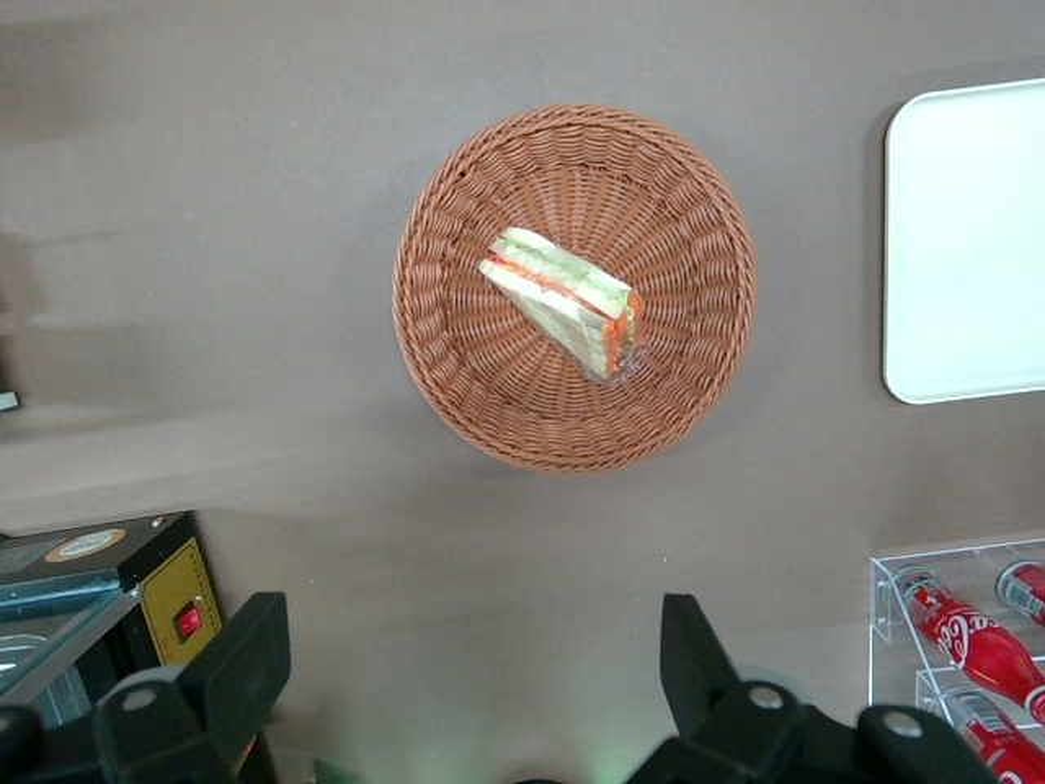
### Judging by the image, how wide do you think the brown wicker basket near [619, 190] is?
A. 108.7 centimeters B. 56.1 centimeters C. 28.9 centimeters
C. 28.9 centimeters

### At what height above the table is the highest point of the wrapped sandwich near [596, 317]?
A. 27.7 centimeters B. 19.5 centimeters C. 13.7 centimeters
C. 13.7 centimeters

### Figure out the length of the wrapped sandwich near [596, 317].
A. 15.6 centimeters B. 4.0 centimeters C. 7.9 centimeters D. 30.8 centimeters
A. 15.6 centimeters

